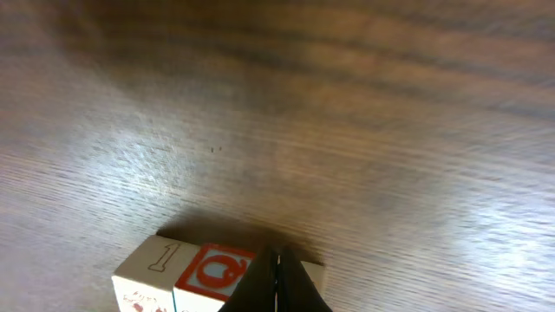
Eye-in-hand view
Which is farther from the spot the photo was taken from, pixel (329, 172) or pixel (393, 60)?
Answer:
pixel (329, 172)
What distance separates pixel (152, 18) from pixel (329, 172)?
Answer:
90 millimetres
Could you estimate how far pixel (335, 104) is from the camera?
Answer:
101 millimetres
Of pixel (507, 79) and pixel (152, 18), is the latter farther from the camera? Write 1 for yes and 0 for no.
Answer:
1
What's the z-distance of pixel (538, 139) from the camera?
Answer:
89 millimetres
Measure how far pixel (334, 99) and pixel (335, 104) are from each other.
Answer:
2 millimetres
